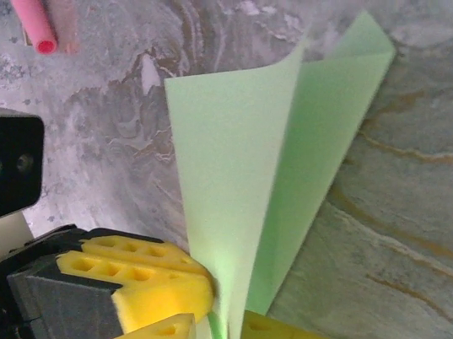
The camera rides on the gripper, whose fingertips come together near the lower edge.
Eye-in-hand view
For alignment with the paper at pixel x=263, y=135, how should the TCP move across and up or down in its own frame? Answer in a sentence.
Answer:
Go 0.014 m to the right and 0.049 m up.
